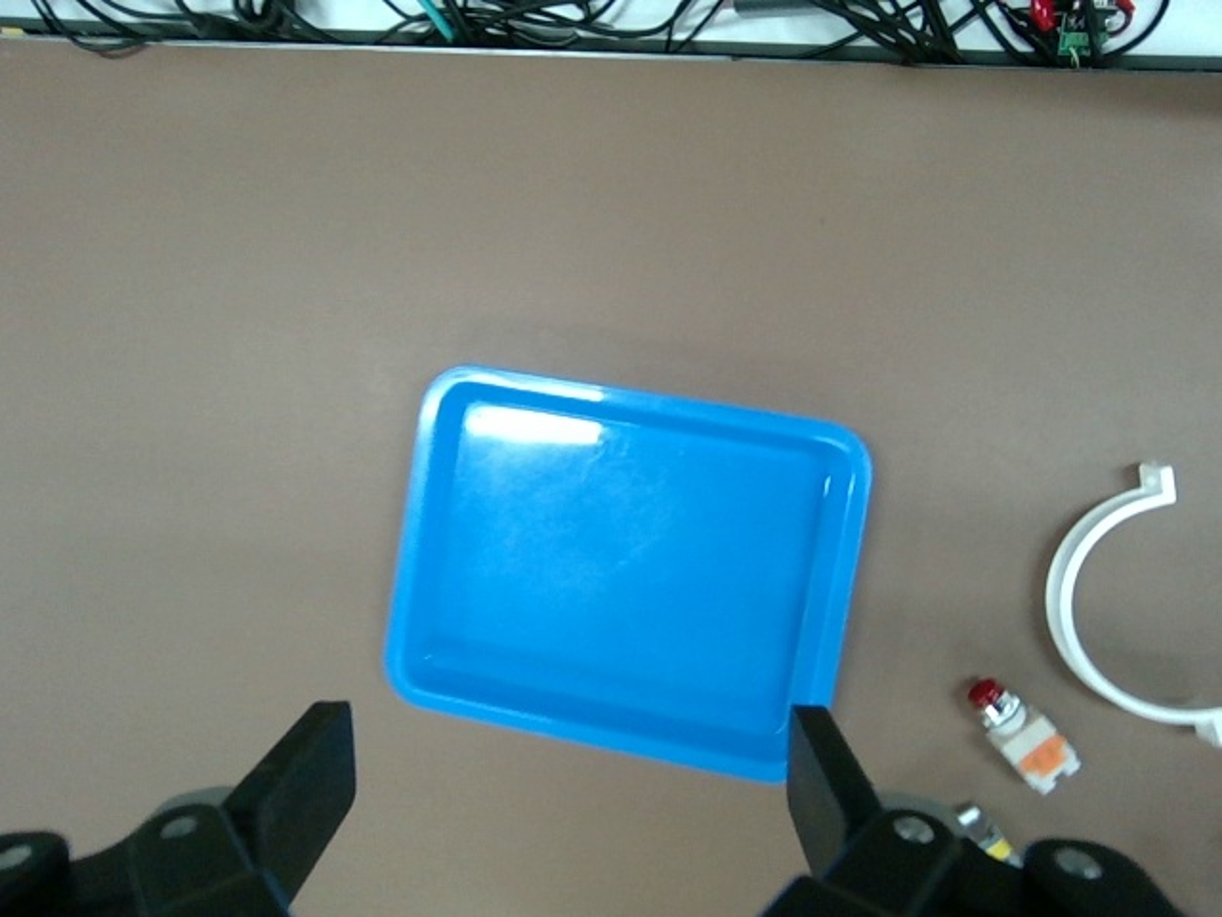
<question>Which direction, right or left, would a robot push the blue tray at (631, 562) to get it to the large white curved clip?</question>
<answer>right</answer>
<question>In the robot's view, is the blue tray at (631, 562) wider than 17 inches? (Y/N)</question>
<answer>N</answer>
